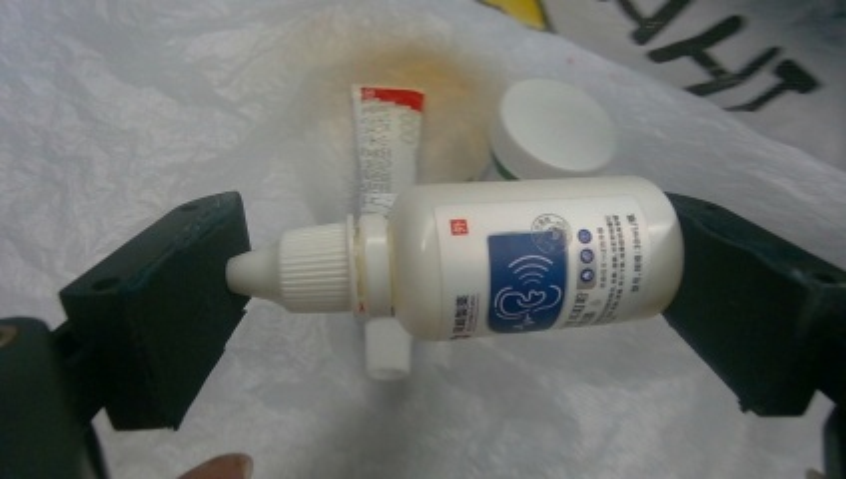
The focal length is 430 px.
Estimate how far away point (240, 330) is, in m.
0.135
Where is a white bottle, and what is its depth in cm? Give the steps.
Position in the image: (515, 256)
Edge pixels: (228, 270), (680, 251)
Size in the image = √((680 - 228)² + (270 - 251)²) = 452 px
Actual size ≈ 8.1 cm
Distance from the camera = focal length · actual size / size in the image = 430 · 8.1 / 452 = 7.7 cm
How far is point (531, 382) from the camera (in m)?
0.146
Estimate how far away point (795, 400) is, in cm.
6.2
